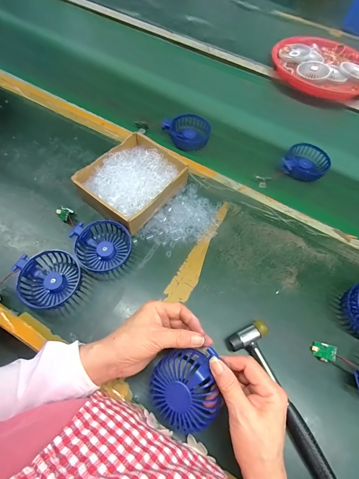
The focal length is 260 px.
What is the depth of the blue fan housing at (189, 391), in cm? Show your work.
Opposite edges: (186, 349), (186, 435)
True span ≈ 10.4 cm
Apparent span = 435 − 349 = 86 px
Depth = focal length × true span / apparent span = 260 × 10.4 / 86 = 31.4 cm
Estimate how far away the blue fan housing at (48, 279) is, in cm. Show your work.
Opposite edges: (17, 279), (81, 279)
True span ≈ 10.2 cm
Apparent span = 81 − 17 = 64 px
Depth = focal length × true span / apparent span = 260 × 10.2 / 64 = 41.4 cm
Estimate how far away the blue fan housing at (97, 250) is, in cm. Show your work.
Opposite edges: (74, 246), (132, 246)
True span ≈ 10.0 cm
Apparent span = 132 − 74 = 58 px
Depth = focal length × true span / apparent span = 260 × 10.0 / 58 = 44.8 cm
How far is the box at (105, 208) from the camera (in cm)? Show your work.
Opposite edges: (96, 211), (162, 147)
True span ≈ 17.4 cm
Apparent span = √((162 − 96)² + (211 − 147)²) = 92 px
Depth = focal length × true span / apparent span = 260 × 17.4 / 92 = 49.2 cm
